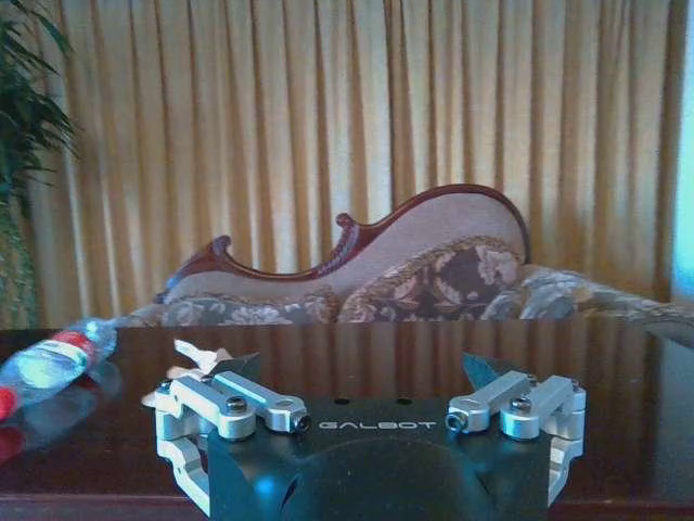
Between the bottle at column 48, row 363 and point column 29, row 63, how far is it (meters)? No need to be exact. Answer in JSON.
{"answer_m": 2.3}

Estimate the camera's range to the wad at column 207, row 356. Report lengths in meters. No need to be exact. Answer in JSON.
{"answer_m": 0.5}

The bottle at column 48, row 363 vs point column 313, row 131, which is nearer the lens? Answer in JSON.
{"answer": "bottle at column 48, row 363"}

